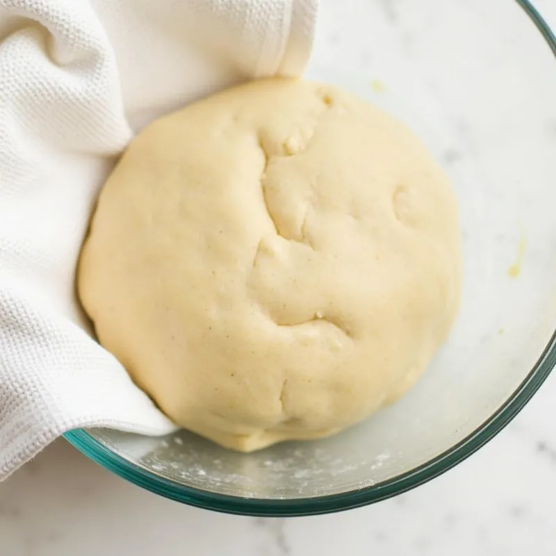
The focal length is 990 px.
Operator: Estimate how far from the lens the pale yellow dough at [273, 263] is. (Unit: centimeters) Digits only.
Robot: 41.7
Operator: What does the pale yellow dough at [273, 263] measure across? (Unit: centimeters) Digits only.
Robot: 16.5
